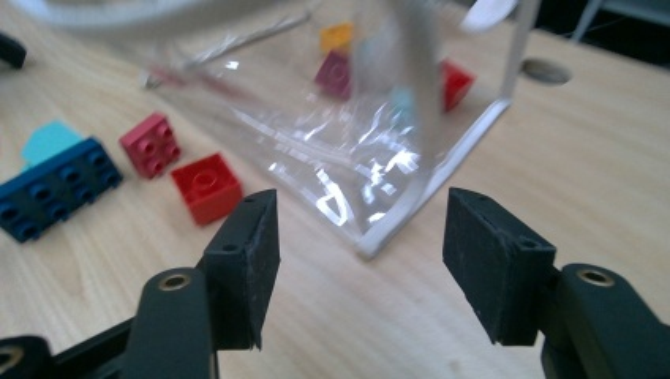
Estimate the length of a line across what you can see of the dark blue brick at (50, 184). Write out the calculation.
Actual size ≈ 3.1 cm
Edge pixels: (38, 164), (69, 213)
Size in the image = √((69 − 38)² + (213 − 164)²) = 58 px
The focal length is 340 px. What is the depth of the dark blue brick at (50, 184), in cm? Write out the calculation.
Distance from the camera = focal length × actual size / size in the image = 340 × 3.1 / 58 = 18.2 cm
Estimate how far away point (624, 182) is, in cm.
23.3
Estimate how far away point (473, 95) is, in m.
0.294
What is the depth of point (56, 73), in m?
0.303
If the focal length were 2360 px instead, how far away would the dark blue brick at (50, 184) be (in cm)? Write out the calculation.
Distance from the camera = focal length × actual size / size in the image = 2360 × 3.1 / 58 = 126.1 cm
